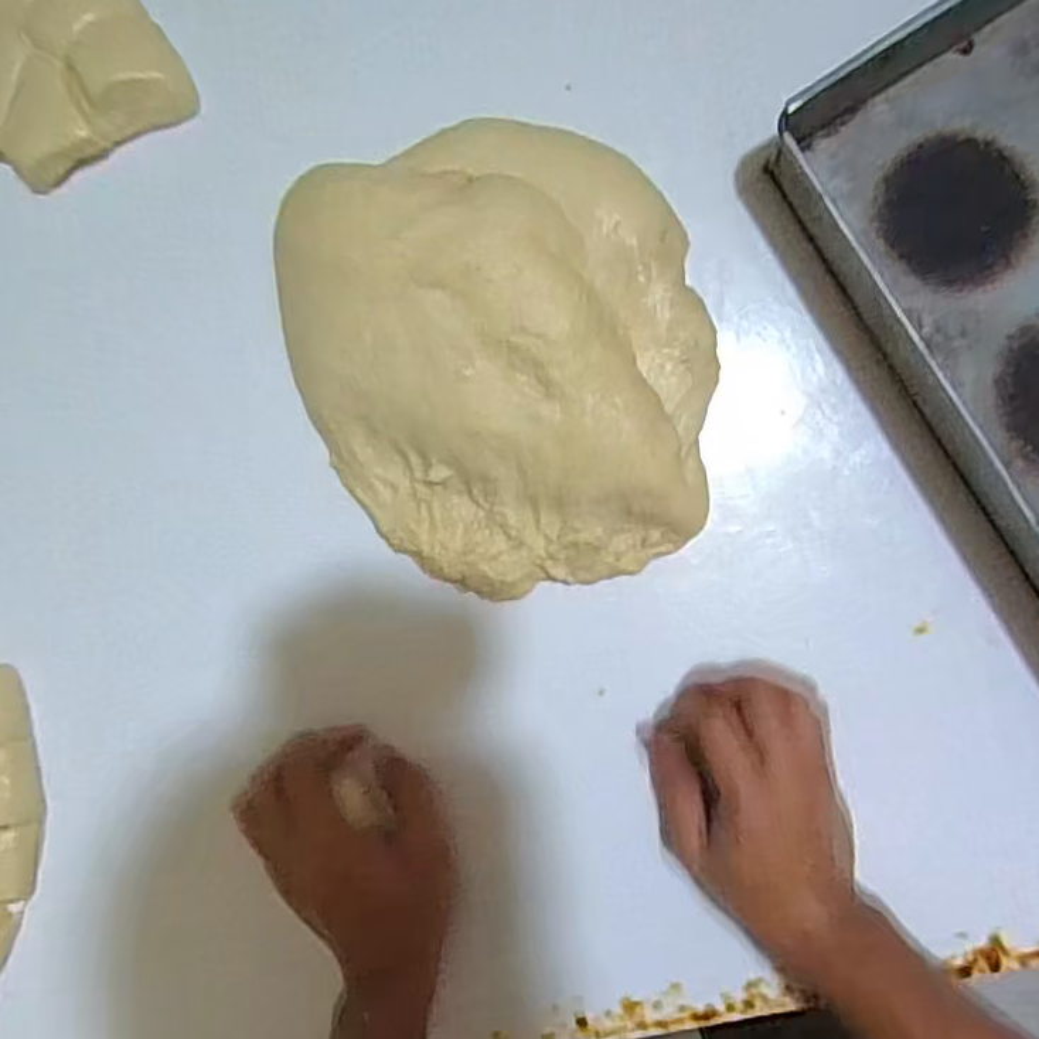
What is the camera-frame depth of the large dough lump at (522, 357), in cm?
46.3
